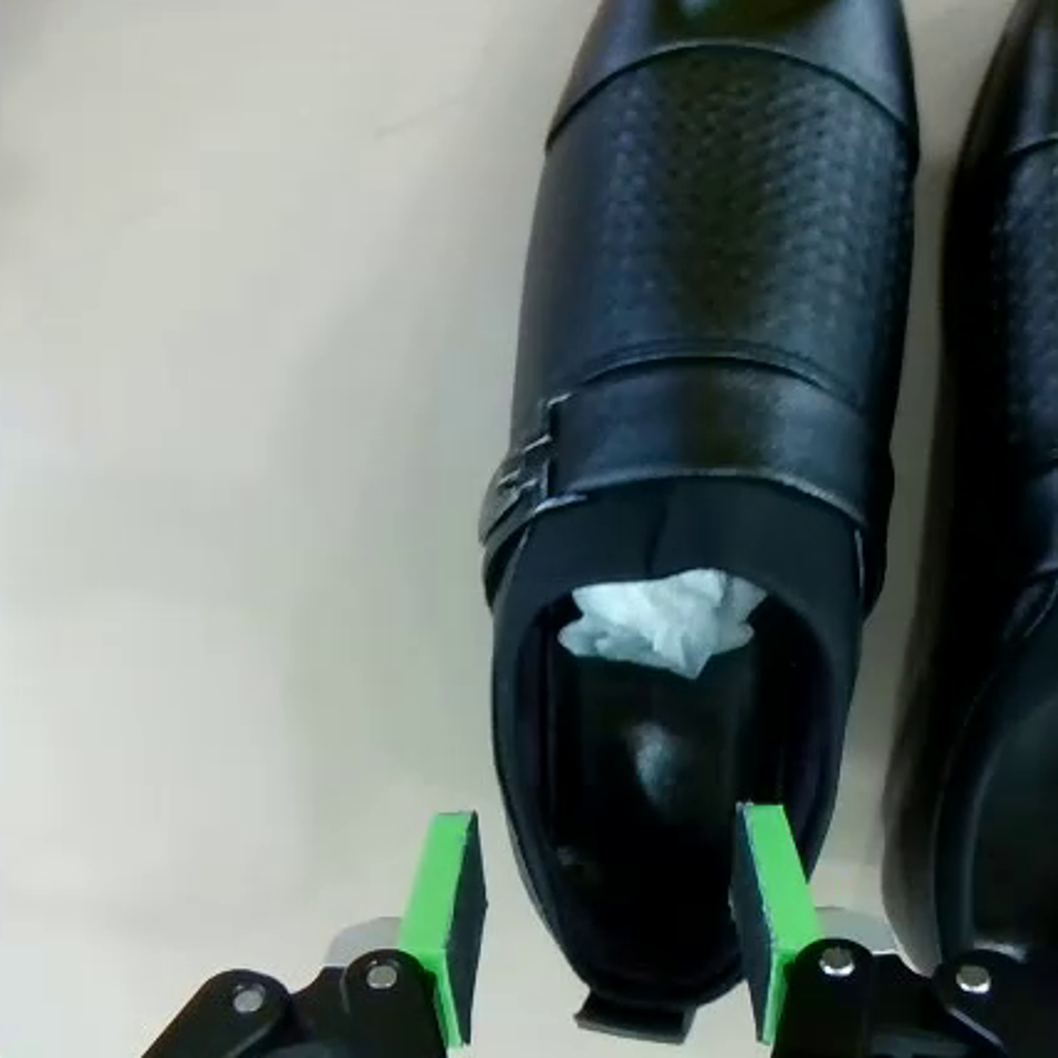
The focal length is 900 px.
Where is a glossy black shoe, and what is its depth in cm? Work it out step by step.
Location: (722, 271)
Edges: (494, 488), (884, 525)
Apparent size = √((884 − 494)² + (525 − 488)²) = 392 px
Real size ≈ 7.4 cm
Distance = focal length × real size / apparent size = 900 × 7.4 / 392 = 17.0 cm
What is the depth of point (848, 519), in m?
0.150
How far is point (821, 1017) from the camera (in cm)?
9.2
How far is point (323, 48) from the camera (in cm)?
21.0
